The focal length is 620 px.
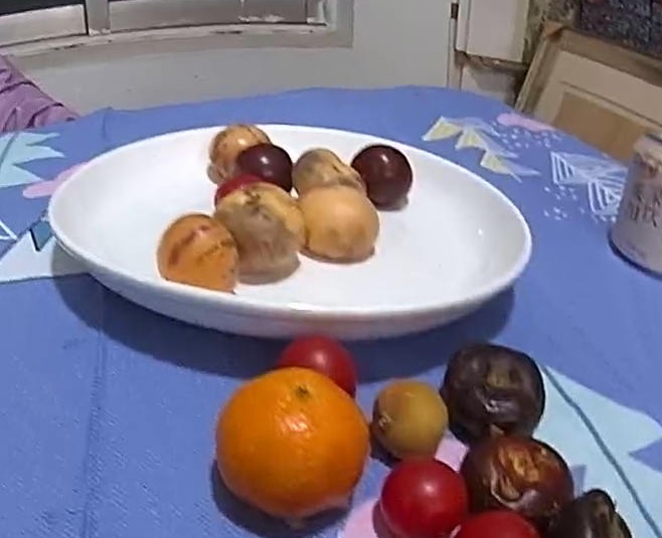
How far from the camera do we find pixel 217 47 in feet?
4.471

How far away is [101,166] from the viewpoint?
0.360 meters

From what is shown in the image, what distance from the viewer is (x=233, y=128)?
1.322 ft

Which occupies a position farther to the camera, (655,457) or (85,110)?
(85,110)

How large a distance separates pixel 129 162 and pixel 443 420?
0.871ft

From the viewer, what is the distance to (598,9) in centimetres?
148.2

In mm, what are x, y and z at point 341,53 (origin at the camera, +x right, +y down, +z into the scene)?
(51, -532, 1477)

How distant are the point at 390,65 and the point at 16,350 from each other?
1.439m

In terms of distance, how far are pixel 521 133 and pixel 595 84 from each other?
0.948 meters

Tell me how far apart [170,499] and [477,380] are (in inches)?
4.74

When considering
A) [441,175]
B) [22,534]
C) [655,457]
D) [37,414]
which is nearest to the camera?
[22,534]

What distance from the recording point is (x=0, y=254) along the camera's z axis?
31.7cm

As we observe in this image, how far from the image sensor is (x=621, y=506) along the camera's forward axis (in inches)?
8.15

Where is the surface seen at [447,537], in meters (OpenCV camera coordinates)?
(0.039, 0.080, 0.178)

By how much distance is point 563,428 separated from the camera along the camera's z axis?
0.793 ft

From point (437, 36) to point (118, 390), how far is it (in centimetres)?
151.3

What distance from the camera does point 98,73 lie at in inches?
50.55

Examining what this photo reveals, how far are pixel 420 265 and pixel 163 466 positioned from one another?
18.5cm

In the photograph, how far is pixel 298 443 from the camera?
16.8 centimetres

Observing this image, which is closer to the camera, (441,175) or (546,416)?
(546,416)

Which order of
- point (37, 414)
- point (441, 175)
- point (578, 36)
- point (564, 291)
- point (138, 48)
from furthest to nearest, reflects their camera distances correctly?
1. point (578, 36)
2. point (138, 48)
3. point (441, 175)
4. point (564, 291)
5. point (37, 414)

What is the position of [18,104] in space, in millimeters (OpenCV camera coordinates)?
(-501, -304, 932)

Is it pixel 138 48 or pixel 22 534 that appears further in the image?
pixel 138 48
